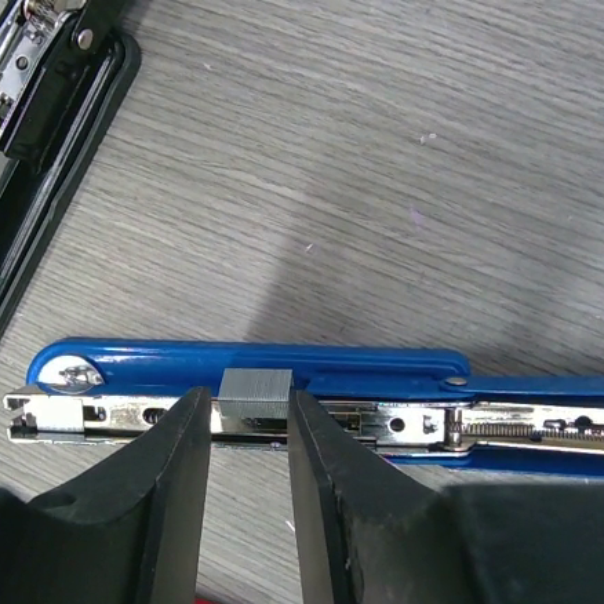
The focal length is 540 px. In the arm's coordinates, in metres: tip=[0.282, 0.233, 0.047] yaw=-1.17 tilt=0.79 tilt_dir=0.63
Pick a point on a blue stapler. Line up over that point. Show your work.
Blue stapler: pixel (415, 406)
Where the gripper would land: (248, 401)
Offset right in the image ≈ 0.044 m
Offset up in the image ≈ -0.001 m
Image right, in the arm's axes = (cos(yaw), sin(yaw)) = (cos(-1.17), sin(-1.17)) = (0.390, -0.921)
Image up, in the arm's axes = (-sin(yaw), cos(yaw)) = (0.921, 0.390)
Move = offset right × image right + offset up × image up = 0.044 × (0.390, -0.921) + (-0.001) × (0.921, 0.390) = (0.016, -0.041) m
Goal = tip + move = (0.282, 0.233) + (0.016, -0.041) = (0.298, 0.192) m
Distance to move = √(0.016² + (-0.041)²) = 0.044 m
Already lined up (within 0.02 m)? 0.044 ≥ 0.02, so no
